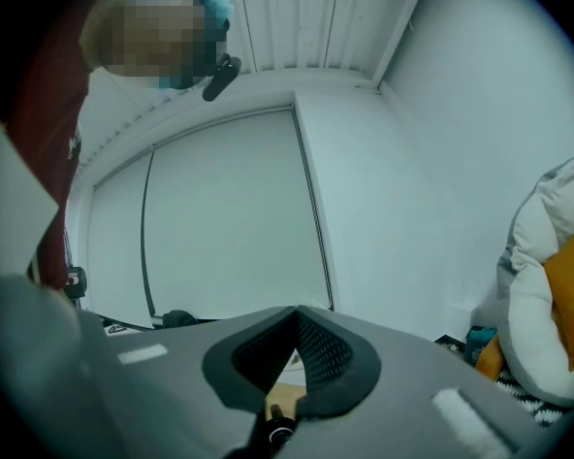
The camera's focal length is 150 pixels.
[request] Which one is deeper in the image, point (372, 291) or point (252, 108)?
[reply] Point (252, 108)
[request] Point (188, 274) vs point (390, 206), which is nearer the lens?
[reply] Point (390, 206)
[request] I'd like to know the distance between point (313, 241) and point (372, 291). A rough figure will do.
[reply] 21 inches
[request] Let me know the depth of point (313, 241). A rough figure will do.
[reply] 42 inches
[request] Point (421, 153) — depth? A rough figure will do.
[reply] 36 inches
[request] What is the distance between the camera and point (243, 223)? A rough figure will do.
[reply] 45 inches
